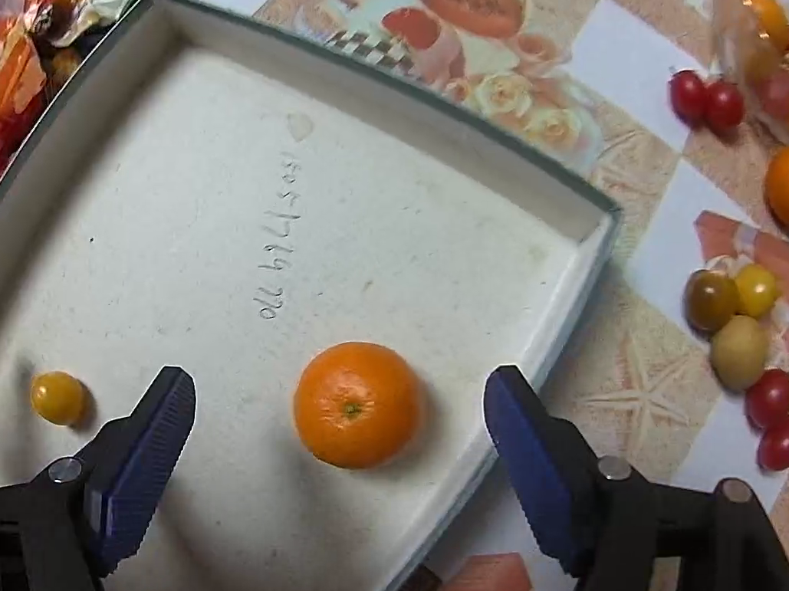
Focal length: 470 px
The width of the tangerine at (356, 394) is 37 millimetres.
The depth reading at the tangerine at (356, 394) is 125 millimetres.
